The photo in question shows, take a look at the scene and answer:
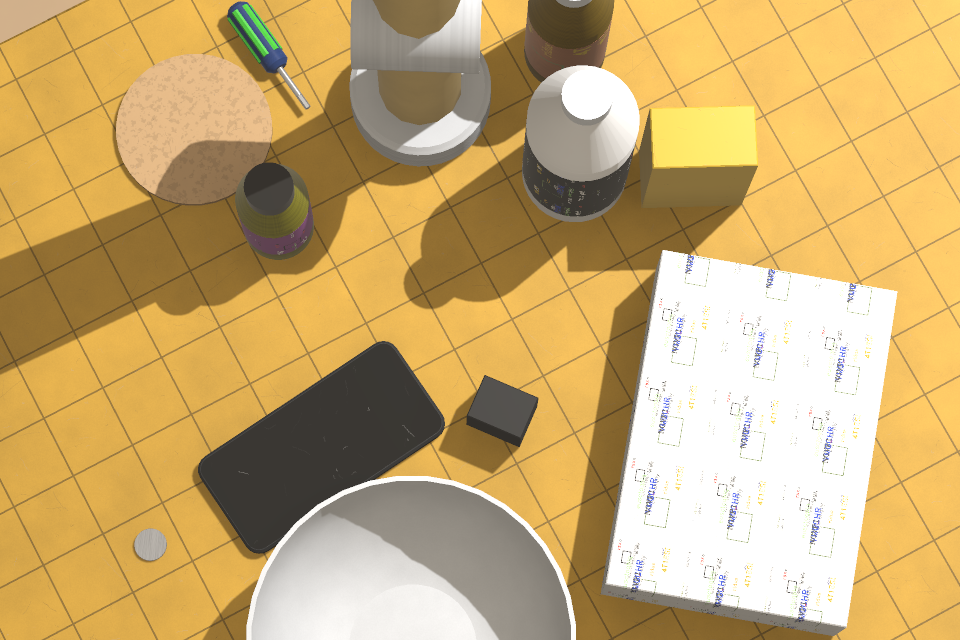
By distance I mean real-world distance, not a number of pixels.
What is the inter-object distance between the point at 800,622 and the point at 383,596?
0.257m

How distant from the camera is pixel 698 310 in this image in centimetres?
168.2

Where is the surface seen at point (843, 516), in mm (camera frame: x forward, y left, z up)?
(1657, -220, -119)

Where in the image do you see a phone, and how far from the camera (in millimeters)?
[321,445], 1713 millimeters

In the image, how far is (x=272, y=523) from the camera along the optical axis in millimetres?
1703

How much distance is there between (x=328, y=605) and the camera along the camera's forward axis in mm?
1691

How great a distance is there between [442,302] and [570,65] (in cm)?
17.0

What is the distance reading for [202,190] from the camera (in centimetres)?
175.0

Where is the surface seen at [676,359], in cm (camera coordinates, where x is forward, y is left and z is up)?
(167.6, -12.0, -2.4)

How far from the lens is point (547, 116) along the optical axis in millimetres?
1622

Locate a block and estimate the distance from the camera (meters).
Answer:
[502,411], 1.693 meters

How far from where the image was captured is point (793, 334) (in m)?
1.680

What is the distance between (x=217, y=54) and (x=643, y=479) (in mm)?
396

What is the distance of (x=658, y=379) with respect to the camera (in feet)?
5.490

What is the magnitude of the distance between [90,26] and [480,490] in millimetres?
407

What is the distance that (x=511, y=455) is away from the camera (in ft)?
5.648

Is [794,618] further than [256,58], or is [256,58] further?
[256,58]
